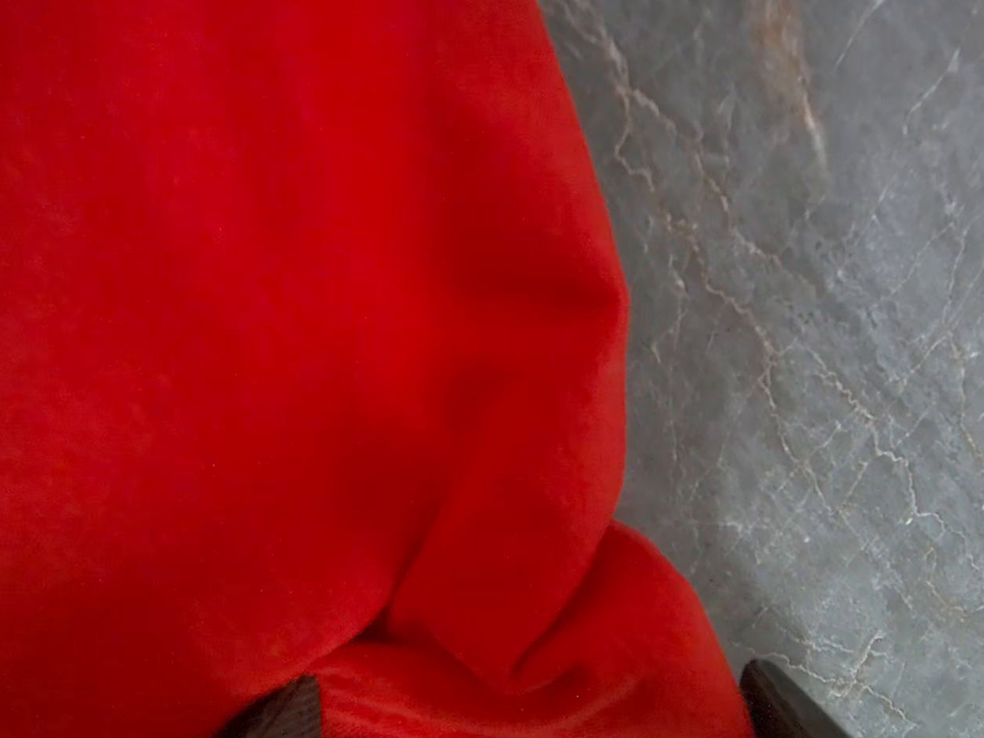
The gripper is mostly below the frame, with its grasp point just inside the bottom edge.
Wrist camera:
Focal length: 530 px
Prompt: What lateral offset separates the red cloth @ [182, 319] from the gripper's fingertips? Report lengths in millimetres.
Response: 48 millimetres left

Prompt: How far forward of the tool tip is the red cloth @ [182, 319], along the tool axis? Report lengths in millimetres.
Response: 12 millimetres

